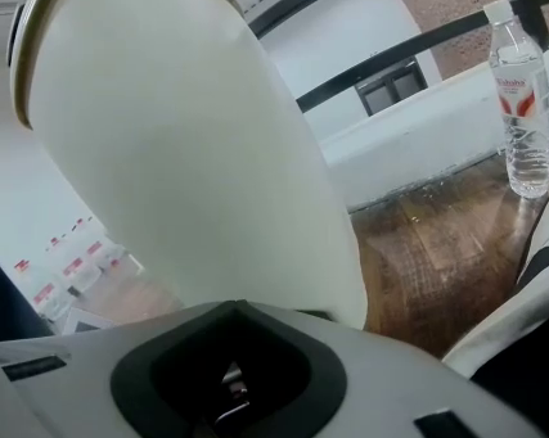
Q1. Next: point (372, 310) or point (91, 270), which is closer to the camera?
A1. It's point (372, 310).

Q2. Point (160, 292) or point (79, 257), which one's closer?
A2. point (160, 292)

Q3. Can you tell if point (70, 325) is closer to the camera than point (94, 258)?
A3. yes

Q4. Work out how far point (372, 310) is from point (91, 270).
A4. About 2.16 m.

